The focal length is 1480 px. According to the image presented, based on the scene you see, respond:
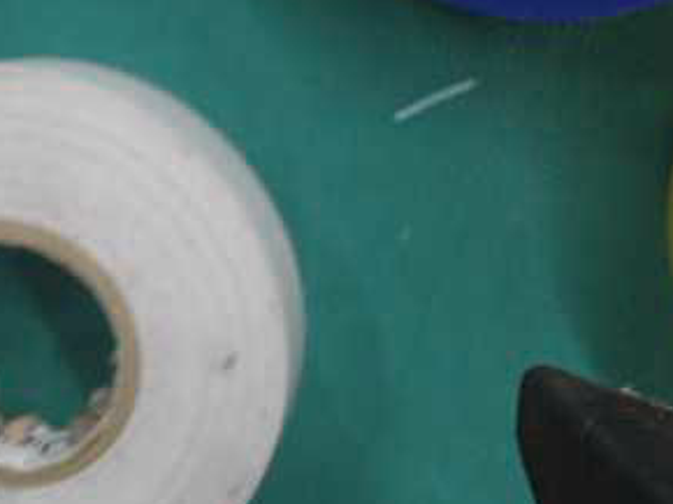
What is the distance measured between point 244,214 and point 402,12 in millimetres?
36

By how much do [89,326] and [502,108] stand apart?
0.066 m

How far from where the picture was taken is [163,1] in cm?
20.6

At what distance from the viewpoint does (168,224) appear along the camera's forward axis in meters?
0.193

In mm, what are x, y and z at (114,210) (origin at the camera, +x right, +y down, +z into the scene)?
(-28, -5, 193)

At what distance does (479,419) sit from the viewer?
0.695 feet

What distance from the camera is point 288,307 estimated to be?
0.654 ft

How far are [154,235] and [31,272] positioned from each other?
30 mm

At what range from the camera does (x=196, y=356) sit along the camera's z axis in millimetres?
195

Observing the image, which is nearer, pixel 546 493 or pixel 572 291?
pixel 546 493

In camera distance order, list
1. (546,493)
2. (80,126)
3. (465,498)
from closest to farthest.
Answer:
(546,493)
(80,126)
(465,498)

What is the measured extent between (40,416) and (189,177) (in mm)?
49

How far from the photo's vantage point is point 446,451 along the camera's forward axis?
213mm

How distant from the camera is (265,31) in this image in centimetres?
20.6

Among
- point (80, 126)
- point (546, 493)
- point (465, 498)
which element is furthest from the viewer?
point (465, 498)

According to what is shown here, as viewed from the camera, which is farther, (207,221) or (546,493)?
(207,221)

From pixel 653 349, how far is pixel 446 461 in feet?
0.107

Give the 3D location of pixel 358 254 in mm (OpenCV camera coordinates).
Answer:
(3, 1, 210)

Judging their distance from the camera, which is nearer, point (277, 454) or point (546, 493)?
point (546, 493)

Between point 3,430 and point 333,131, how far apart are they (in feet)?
0.211

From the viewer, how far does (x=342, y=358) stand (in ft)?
0.696

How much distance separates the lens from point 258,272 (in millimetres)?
193

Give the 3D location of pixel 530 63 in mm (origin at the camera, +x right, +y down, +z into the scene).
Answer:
(26, -25, 203)
